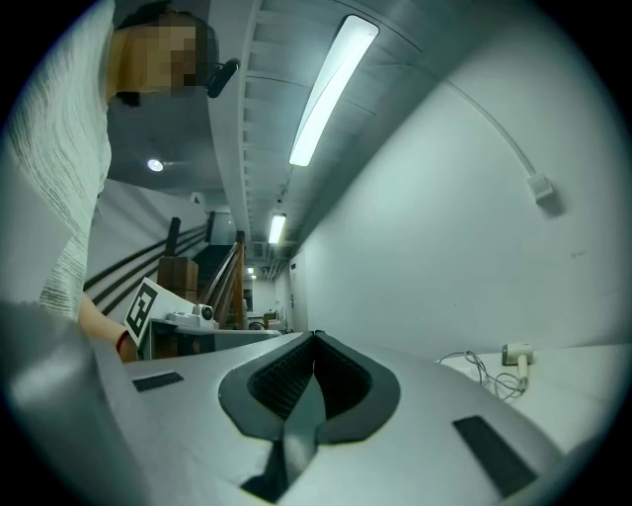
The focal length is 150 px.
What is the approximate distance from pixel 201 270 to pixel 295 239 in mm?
1999

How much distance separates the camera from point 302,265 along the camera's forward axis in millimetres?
2618

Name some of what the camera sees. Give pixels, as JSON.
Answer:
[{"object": "dryer", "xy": [516, 355]}]

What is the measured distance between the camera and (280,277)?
3.68 metres

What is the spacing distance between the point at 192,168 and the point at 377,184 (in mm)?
2605

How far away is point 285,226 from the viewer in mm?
2841

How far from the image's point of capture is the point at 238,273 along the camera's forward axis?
7.048 ft

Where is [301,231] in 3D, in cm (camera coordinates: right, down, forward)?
(-28.0, -42.4, 283.7)

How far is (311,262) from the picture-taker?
7.435ft

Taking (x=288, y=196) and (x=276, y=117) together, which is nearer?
(x=276, y=117)

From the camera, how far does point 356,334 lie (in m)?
1.18

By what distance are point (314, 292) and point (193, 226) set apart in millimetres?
2836

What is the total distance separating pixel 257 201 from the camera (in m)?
2.05

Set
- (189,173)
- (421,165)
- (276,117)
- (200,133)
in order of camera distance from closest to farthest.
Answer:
(421,165), (276,117), (200,133), (189,173)

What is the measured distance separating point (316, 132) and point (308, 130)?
2.38 inches

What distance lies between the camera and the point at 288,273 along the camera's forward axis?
11.276 feet

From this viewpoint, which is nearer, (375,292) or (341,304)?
(375,292)

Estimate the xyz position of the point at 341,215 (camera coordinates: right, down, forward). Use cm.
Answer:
(26.8, -40.5, 155.5)
